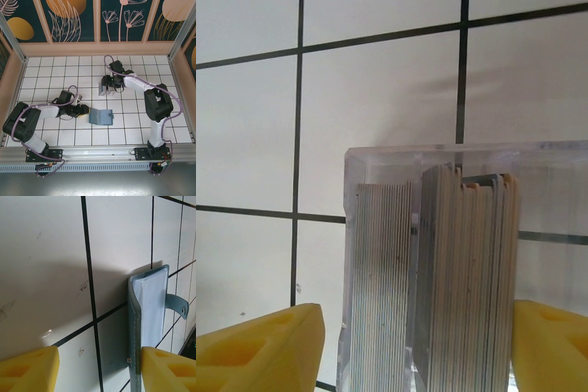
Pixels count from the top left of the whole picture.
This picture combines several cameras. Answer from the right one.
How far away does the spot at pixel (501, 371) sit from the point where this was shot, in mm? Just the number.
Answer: 85
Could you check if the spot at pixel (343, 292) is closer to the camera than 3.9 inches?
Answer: no
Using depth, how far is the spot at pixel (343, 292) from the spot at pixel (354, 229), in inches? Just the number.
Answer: 3
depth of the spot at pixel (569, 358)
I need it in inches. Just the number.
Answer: 2
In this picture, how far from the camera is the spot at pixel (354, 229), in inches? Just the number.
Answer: 5
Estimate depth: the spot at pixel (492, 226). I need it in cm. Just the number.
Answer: 9
